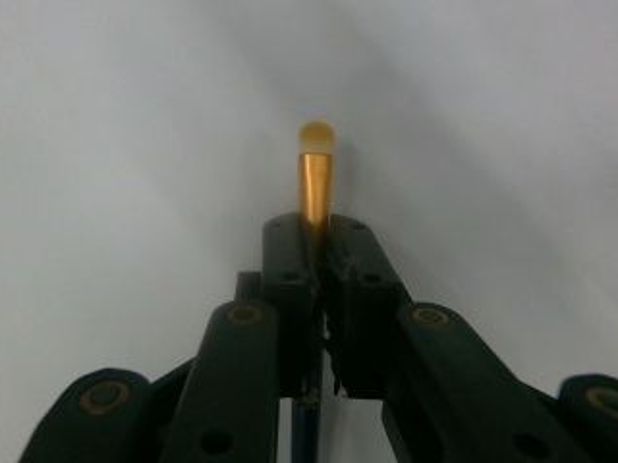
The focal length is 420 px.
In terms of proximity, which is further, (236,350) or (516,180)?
(516,180)

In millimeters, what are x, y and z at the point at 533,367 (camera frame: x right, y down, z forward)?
(69, 42, 136)

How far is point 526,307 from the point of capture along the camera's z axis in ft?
0.446

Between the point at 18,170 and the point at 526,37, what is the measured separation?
0.523ft

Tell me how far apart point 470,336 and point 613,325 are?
10.1cm

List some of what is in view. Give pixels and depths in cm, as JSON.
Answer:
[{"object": "thin dark pencil-like stick", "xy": [313, 182], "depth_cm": 8.9}]

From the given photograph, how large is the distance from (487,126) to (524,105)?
0.046 feet

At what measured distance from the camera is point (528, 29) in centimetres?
13.7

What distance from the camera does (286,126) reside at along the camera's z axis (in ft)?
0.412

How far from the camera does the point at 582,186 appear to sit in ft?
0.457

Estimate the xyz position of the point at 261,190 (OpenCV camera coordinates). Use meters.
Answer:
(-0.014, -0.012, 0.124)

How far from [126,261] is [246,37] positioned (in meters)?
0.075

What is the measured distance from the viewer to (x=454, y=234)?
133 mm

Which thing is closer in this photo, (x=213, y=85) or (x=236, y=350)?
(x=236, y=350)

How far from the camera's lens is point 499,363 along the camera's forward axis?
0.062 m

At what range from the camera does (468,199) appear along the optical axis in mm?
134

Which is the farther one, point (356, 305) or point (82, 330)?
point (82, 330)

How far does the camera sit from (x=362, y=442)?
12.6 centimetres
